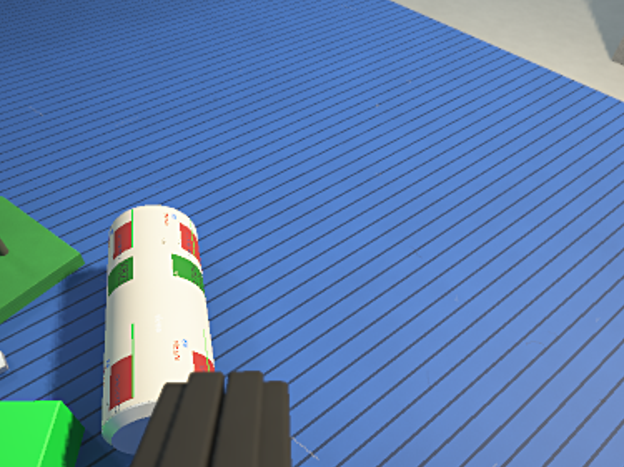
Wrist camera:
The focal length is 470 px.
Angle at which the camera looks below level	45°
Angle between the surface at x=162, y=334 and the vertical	76°
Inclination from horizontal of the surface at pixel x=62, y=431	90°
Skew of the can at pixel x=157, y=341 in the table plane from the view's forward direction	16°
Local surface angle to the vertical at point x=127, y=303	67°
